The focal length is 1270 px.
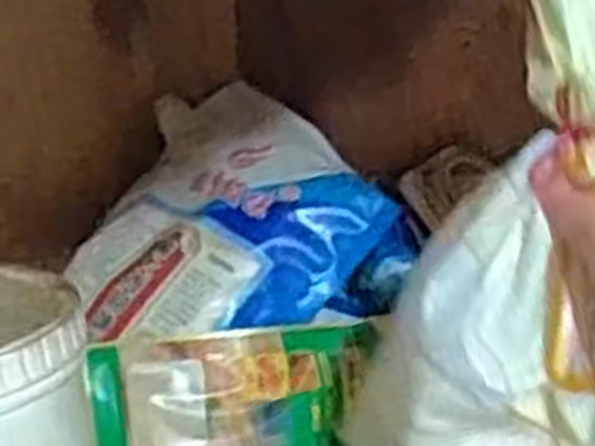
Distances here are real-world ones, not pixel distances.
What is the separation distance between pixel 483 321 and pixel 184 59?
30.5 cm

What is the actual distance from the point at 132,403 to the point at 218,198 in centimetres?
10.6

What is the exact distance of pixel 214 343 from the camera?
0.567m

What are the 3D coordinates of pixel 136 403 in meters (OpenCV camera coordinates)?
(-0.069, 0.078, 0.555)

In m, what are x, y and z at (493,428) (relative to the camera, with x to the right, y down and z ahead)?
(0.068, 0.072, 0.434)

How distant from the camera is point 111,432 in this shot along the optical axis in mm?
554

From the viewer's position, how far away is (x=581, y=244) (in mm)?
406

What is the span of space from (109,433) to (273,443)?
0.071 meters

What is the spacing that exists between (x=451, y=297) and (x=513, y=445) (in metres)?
0.057

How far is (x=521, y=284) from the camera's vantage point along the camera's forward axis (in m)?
0.426

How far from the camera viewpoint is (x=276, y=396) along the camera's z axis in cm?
56.2

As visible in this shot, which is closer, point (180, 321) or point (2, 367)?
point (2, 367)

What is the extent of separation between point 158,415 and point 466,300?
0.601 ft

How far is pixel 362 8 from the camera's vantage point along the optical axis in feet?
1.993

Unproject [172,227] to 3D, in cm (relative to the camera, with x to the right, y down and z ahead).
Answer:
(-5.8, 0.3, 60.0)

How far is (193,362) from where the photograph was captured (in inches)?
22.07

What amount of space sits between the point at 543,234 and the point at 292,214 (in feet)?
0.595

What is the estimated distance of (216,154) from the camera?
2.062 ft

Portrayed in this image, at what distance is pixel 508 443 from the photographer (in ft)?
1.416

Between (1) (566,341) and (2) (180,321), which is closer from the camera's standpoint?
(1) (566,341)
